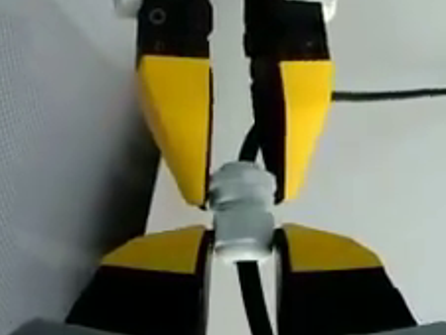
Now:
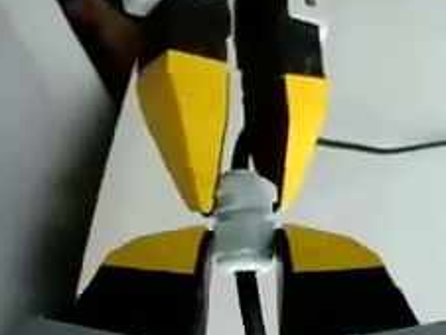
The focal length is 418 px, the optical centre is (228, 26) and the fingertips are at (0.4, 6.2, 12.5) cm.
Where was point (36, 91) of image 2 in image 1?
[85, 63]
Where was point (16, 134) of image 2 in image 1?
[69, 109]
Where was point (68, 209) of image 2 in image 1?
[131, 177]
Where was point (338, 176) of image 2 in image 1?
[415, 123]
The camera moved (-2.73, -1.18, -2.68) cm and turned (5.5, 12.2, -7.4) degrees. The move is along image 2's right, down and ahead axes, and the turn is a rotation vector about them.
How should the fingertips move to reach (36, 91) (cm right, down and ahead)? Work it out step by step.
Match in image 1: (85, 63)
Lens distortion: too large to triangulate
Depth ≈ 33.4 cm
Right of the camera ≈ -16.7 cm
Down from the camera ≈ 5.7 cm
Offset = (right, down, depth) - fingertips = (-16.7, 5.7, 33.4) - (0.4, 6.2, 12.5) = (-17.1, -0.5, 20.9) cm
Between the fingers? no
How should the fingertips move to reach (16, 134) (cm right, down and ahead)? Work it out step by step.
Match in image 1: (69, 109)
Lens distortion: too large to triangulate
Depth ≈ 30.0 cm
Right of the camera ≈ -17.2 cm
Down from the camera ≈ 8.8 cm
Offset = (right, down, depth) - fingertips = (-17.2, 8.8, 30.0) - (0.4, 6.2, 12.5) = (-17.6, 2.6, 17.5) cm
Between the fingers? no
